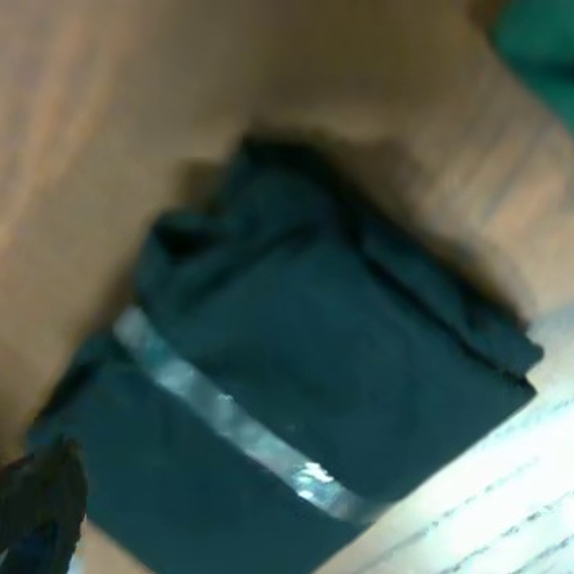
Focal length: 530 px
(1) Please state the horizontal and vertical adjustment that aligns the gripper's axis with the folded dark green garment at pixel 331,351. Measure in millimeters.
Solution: left by 4 mm / down by 23 mm
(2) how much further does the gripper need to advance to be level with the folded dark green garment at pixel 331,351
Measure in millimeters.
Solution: 86 mm
